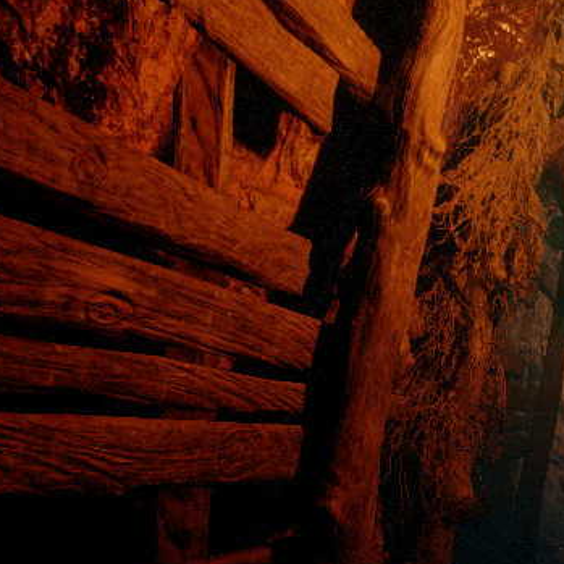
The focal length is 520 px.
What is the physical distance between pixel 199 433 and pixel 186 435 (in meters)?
0.06

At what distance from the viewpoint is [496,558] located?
5181 mm

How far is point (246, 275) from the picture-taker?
1.95 m

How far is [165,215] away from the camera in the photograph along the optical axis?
1685 millimetres

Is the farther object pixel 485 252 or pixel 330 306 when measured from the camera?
pixel 485 252

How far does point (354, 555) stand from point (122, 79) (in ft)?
6.58

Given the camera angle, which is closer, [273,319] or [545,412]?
[273,319]

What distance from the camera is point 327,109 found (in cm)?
229

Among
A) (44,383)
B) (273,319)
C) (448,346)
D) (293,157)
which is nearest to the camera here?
(44,383)

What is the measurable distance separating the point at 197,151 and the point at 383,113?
1.03 m

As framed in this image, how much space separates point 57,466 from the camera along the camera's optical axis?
4.72ft

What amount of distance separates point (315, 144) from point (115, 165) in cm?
127

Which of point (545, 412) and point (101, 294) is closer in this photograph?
point (101, 294)

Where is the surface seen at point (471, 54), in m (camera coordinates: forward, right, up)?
(3.24, 1.14, 1.33)

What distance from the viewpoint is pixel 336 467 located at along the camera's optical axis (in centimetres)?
214

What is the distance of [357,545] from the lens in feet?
7.00

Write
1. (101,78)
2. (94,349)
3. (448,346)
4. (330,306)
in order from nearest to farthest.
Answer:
(94,349) → (101,78) → (330,306) → (448,346)

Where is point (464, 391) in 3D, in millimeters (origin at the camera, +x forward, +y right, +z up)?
(3010, 1114, -674)

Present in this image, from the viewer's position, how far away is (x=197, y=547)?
6.29 ft

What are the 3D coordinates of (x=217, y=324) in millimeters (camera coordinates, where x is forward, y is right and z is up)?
(1874, -227, -162)

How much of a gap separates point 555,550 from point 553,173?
5183 millimetres

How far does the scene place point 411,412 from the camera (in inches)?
119

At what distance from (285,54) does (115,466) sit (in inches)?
62.6
